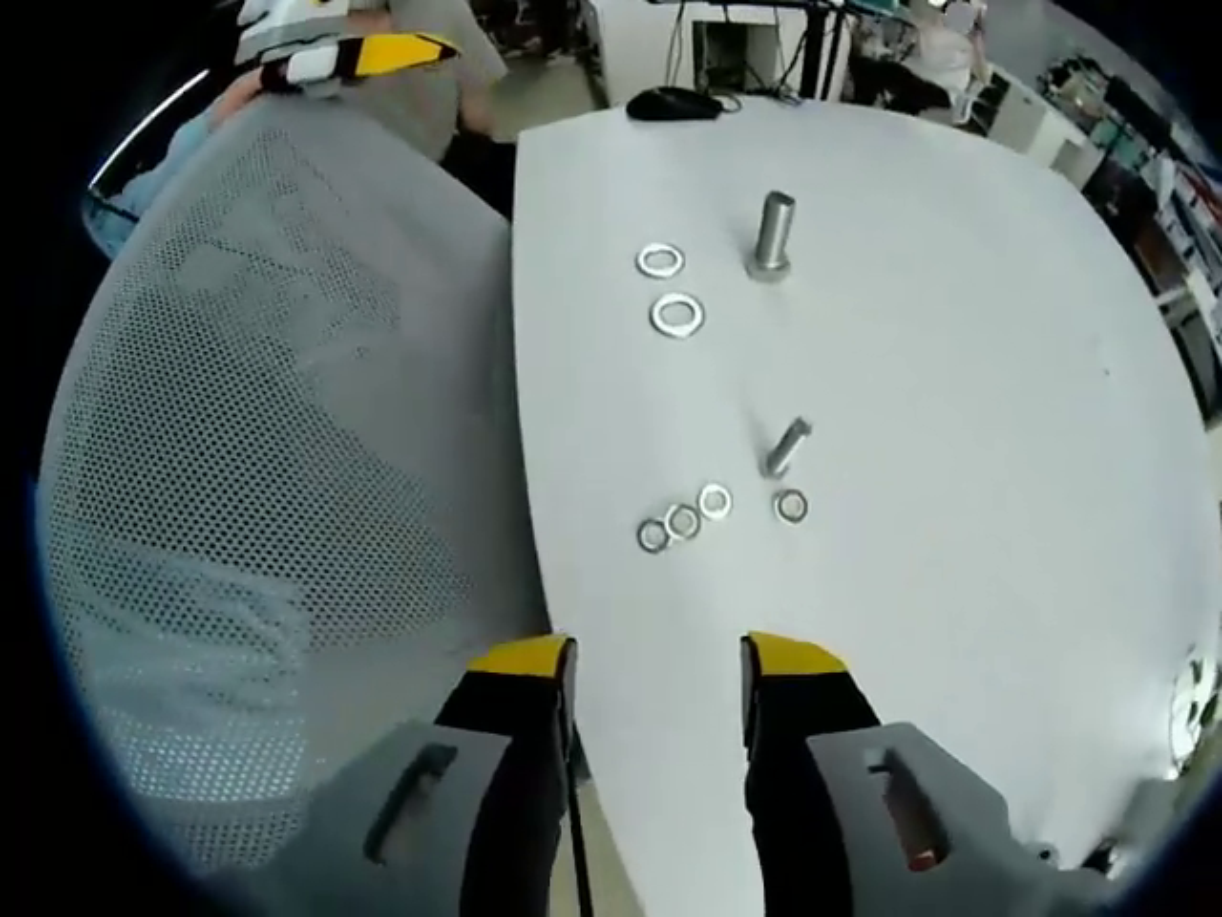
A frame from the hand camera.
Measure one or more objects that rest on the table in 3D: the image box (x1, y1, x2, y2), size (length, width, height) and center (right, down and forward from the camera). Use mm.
- silver metal bolt: [764, 416, 813, 478], [10, 9, 62], [83, -2, 184] mm

